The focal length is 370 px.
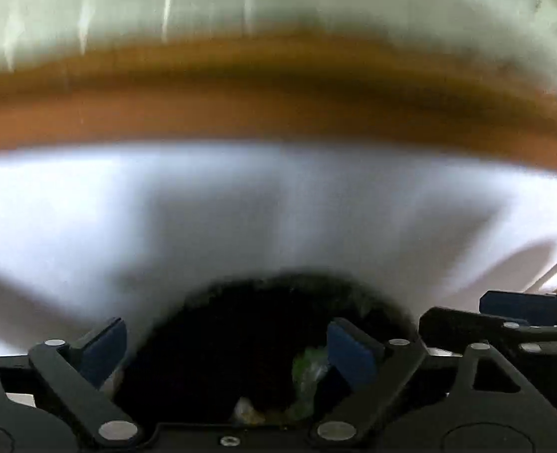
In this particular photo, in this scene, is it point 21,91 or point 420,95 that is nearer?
point 21,91

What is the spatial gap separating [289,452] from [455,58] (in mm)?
165

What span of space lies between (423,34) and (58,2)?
6.44 inches

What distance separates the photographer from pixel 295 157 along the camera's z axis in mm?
232

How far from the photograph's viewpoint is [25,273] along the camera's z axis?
0.942ft

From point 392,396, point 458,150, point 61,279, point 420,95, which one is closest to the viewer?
point 392,396

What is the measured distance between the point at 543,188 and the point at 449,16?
22.1 centimetres

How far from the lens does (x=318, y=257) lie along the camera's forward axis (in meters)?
0.327

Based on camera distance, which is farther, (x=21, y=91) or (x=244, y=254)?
(x=244, y=254)

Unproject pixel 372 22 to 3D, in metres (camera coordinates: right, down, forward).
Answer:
(0.041, -0.084, 0.135)

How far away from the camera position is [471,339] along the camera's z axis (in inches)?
5.53

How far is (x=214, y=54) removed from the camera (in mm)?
130

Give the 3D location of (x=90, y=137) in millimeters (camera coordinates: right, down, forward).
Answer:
(-95, -46, 170)

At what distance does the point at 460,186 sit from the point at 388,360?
0.234m

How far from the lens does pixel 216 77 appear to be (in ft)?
0.470

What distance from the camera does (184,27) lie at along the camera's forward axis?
118 mm

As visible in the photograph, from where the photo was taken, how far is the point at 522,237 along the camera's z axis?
367 mm

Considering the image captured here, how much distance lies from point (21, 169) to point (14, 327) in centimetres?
29.2

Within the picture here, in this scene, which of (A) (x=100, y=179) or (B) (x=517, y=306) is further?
(A) (x=100, y=179)

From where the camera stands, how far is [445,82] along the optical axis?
0.496 ft

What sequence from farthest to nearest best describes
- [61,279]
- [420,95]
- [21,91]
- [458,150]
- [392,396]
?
[61,279]
[458,150]
[420,95]
[21,91]
[392,396]

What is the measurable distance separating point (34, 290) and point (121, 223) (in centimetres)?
15.4

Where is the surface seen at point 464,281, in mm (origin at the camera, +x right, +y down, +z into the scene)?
(234, 67, 421)
